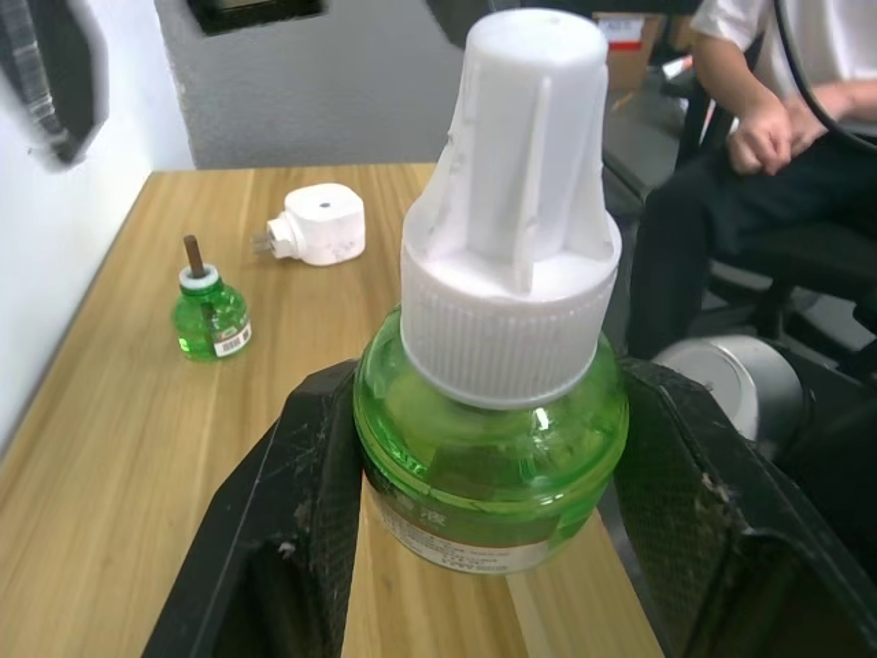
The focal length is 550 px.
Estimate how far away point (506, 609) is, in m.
0.24
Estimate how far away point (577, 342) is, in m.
0.06
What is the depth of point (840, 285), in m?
0.90
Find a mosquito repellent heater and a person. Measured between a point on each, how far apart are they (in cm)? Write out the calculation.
Mosquito repellent heater: pixel (318, 224), depth ≈ 39.0 cm
Person: pixel (766, 124), depth ≈ 84.3 cm
Difference across the image ≈ 65.0 cm
Depth difference = 84.3 - 39.0 = 45.3 cm
Distance = √(difference across the image² + depth difference²) = √(65.0² + 45.3²) = 79.2 cm
